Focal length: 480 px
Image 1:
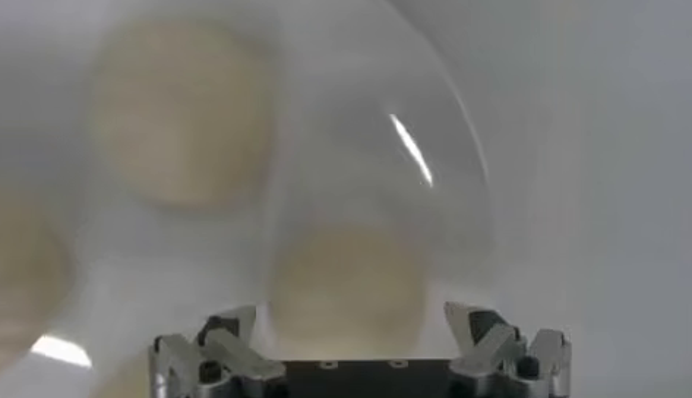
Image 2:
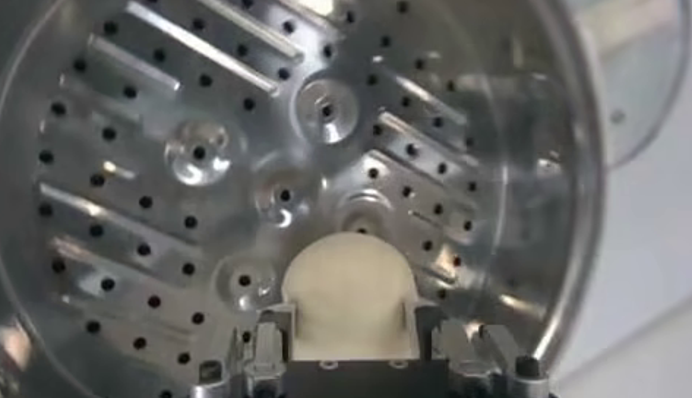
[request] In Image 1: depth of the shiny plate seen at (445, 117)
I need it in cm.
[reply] 25.5 centimeters
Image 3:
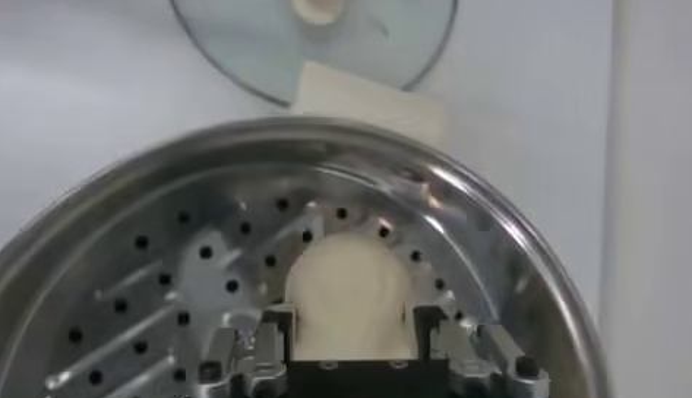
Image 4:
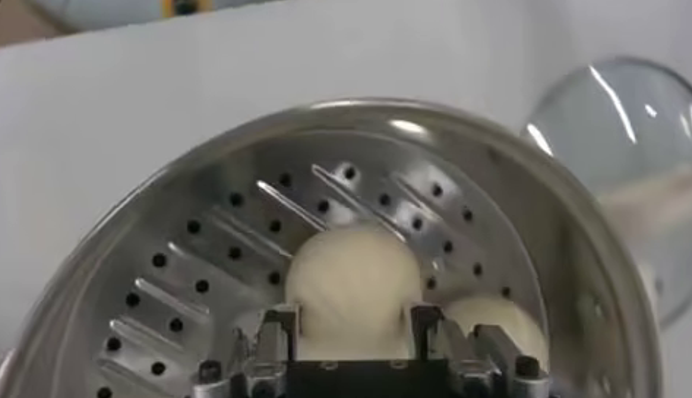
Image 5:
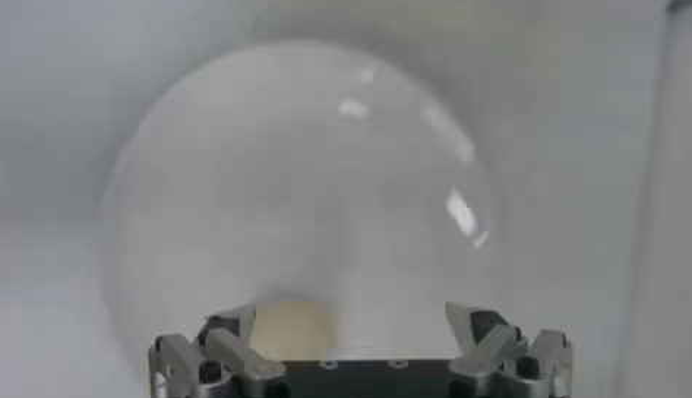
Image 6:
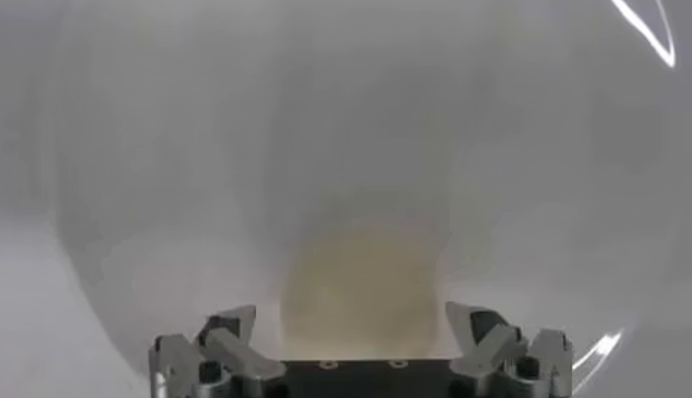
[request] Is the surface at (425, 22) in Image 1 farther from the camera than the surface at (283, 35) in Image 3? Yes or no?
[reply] no
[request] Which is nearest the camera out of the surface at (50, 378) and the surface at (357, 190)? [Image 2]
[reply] the surface at (50, 378)
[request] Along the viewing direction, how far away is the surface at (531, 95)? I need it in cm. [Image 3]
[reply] 51.0 centimeters
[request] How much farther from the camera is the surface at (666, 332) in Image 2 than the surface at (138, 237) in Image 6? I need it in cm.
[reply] 35.8 centimeters
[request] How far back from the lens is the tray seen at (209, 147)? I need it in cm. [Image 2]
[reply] 25.2 centimeters
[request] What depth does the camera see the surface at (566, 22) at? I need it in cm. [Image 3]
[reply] 53.6 centimeters
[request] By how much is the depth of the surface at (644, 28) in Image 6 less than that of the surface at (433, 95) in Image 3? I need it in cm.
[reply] 21.6 centimeters
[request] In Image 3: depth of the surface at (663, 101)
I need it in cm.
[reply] 53.2 centimeters
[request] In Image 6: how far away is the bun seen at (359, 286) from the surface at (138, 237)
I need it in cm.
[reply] 11.0 centimeters
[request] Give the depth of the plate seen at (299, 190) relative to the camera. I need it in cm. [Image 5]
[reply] 38.0 centimeters
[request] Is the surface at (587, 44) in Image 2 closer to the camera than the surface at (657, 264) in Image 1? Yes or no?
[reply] yes
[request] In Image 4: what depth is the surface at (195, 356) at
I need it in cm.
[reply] 24.5 centimeters
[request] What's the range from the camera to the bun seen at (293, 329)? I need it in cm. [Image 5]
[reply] 38.1 centimeters
